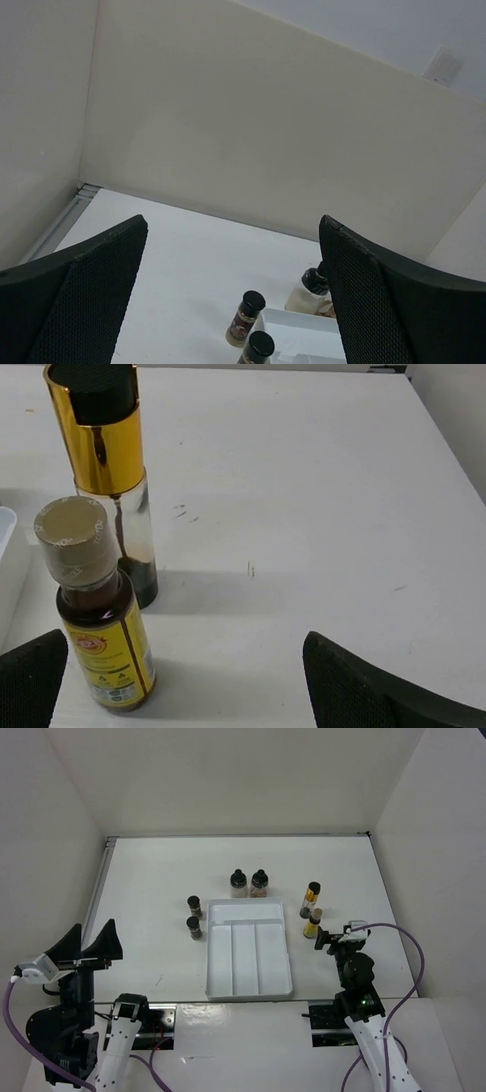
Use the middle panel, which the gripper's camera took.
The cork-topped bottle at pixel 104,622 has a width of 3.3 cm.
In this image, the depth of the cork-topped bottle at pixel 104,622 is roughly 17.9 cm.
